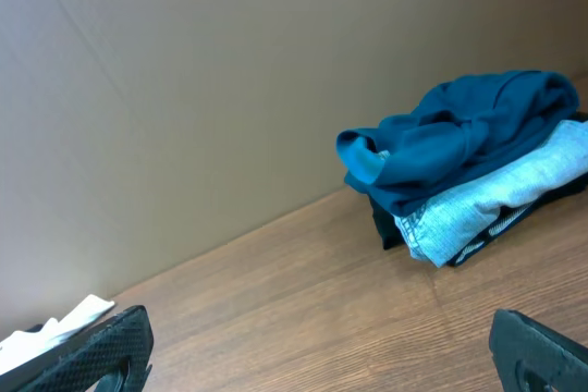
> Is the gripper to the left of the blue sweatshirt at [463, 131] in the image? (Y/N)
Y.
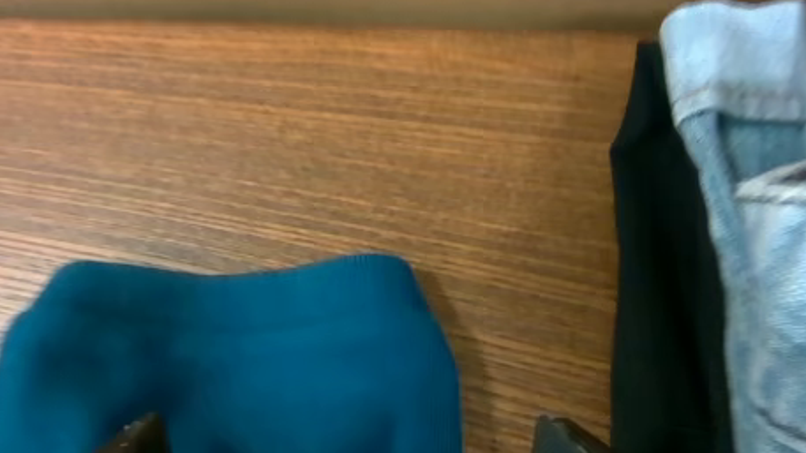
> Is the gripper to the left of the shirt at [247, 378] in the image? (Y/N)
N.
